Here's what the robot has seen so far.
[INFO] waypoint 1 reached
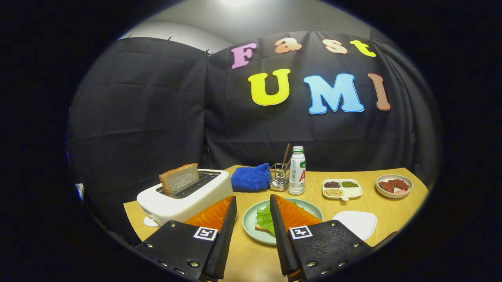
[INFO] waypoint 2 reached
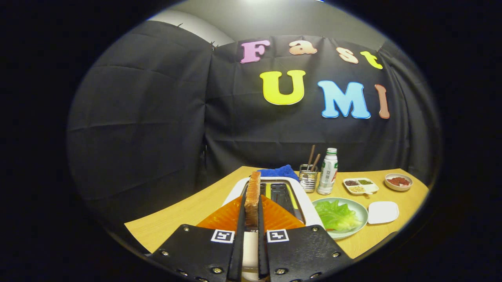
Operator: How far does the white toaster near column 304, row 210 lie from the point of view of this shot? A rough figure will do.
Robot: I'd say 132 mm.
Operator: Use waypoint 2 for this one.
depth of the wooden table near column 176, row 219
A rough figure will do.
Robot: It's 268 mm away.
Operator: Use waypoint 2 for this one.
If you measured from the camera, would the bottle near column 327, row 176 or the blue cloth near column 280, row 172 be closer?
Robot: The bottle, by the look of it.
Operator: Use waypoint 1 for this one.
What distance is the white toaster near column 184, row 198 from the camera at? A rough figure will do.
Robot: Around 168 mm.
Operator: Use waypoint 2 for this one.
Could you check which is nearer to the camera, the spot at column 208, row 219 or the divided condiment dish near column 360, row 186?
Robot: The spot at column 208, row 219 sits closer.
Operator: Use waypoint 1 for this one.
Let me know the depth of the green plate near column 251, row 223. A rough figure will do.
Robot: It's about 274 mm away.
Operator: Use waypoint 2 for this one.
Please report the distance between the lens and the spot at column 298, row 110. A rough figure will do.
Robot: It's 748 mm away.
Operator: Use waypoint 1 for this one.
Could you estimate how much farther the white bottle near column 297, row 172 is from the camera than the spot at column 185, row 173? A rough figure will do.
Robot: That's about 177 mm.
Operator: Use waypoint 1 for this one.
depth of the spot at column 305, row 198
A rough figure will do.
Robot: Somewhere near 397 mm.
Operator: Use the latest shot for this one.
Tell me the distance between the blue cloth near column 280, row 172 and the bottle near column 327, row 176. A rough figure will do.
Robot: I'd say 198 mm.
